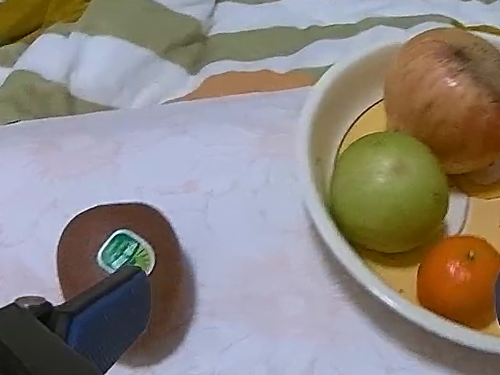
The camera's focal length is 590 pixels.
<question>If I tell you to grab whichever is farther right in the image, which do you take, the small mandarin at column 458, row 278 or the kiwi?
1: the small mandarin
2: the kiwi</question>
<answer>1</answer>
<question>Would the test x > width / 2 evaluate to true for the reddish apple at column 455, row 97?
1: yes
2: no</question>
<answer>1</answer>
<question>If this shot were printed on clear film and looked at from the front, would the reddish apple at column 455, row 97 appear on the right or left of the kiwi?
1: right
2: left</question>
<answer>1</answer>
